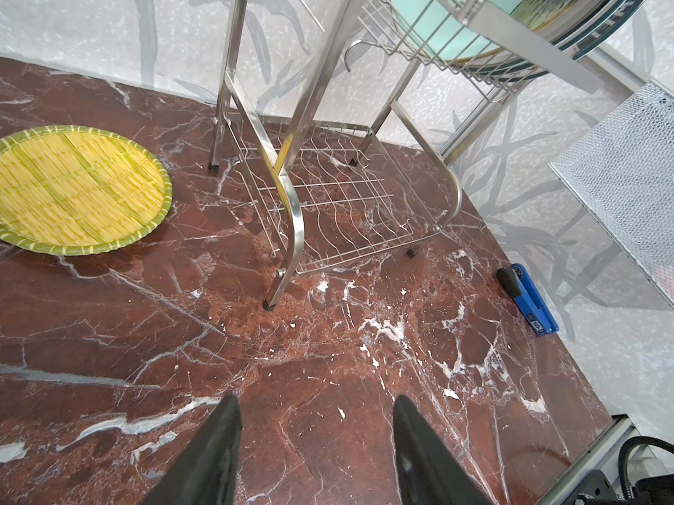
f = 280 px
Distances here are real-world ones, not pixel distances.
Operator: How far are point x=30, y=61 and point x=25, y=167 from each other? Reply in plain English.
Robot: Looks like 0.213 m.
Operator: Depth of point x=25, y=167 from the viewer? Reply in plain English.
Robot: Roughly 0.296 m.
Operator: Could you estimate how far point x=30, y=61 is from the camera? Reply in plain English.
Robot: The camera is 0.383 m from point x=30, y=61.
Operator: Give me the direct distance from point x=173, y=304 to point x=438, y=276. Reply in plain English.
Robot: Roughly 0.464 m in a straight line.
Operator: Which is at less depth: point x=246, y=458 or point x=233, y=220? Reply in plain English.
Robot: Point x=246, y=458, I think.
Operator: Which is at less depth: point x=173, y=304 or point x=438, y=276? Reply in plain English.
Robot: Point x=173, y=304 is closer.
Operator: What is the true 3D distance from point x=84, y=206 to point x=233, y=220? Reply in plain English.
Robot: It comes to 0.170 m.
